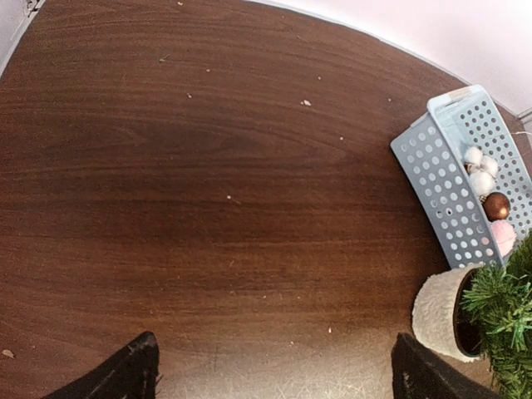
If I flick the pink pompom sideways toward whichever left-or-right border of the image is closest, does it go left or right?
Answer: Right.
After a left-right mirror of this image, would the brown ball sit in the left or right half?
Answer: Left.
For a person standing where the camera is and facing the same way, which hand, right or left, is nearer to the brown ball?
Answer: Right.
